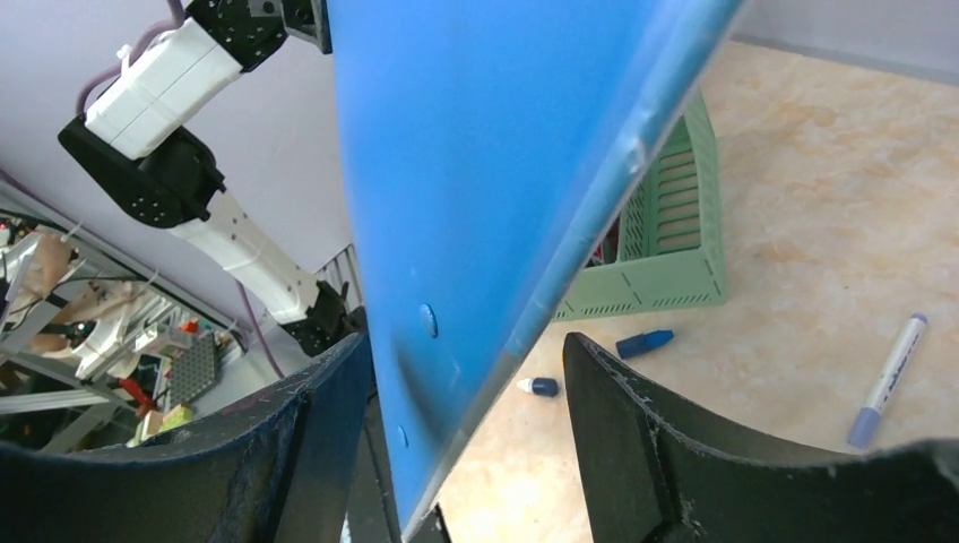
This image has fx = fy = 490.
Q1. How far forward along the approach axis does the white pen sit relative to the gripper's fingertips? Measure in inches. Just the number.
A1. 3.1

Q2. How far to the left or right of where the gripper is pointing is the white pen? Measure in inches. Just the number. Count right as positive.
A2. 12.1

